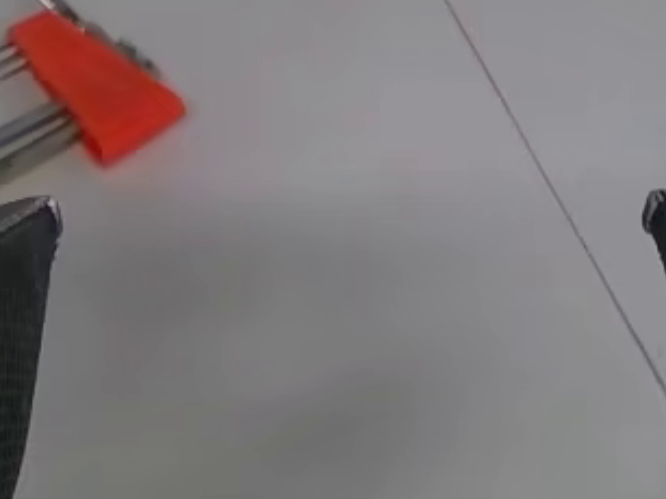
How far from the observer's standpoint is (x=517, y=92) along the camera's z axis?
352mm

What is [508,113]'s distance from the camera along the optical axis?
34.1 cm

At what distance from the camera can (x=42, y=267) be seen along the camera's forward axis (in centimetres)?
9.5

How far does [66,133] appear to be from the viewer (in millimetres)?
229

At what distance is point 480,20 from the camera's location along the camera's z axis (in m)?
0.37

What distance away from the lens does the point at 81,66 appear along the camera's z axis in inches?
9.38

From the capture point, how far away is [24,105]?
0.23 meters
